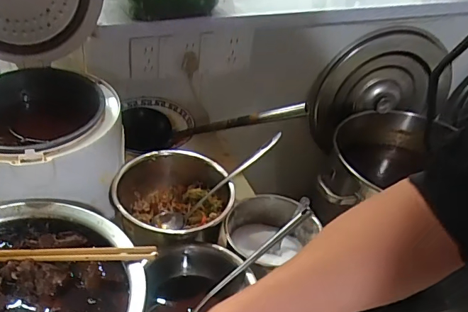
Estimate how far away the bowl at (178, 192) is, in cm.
70.6
